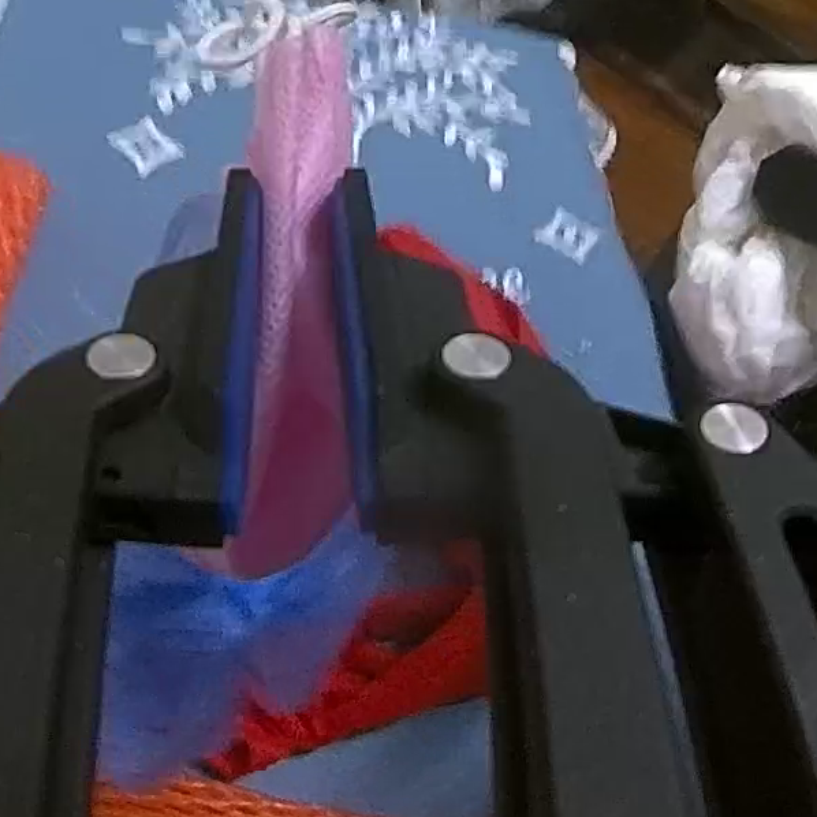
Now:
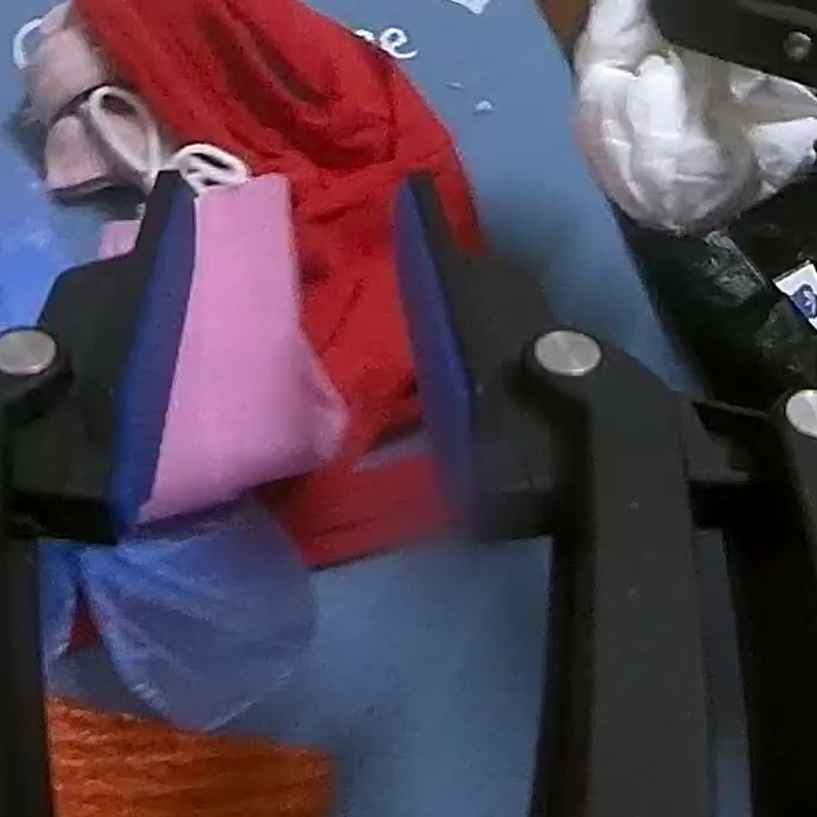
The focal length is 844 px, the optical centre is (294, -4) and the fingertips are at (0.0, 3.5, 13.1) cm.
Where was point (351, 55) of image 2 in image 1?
[483, 299]
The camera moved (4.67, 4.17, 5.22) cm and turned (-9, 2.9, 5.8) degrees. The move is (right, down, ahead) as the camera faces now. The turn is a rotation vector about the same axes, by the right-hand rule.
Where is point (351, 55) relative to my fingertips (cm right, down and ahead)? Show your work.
In image 1: (483, 299)
Lens distortion: too large to triangulate
Depth ~ 25.4 cm
Right of the camera = (x - centre x) * depth / focal length = (351 - 294) * 25.4 / 844 = 1.7 cm
Down from the camera = (y - centre y) * depth / focal length = (55 - (-4)) * 25.4 / 844 = 1.8 cm
From the fingertips = (right, down, depth) - fingertips = (1.7, 1.8, 25.4) - (0.0, 3.5, 13.1) = (1.7, -1.7, 12.3) cm
Would closing now pinch that exact spot? no
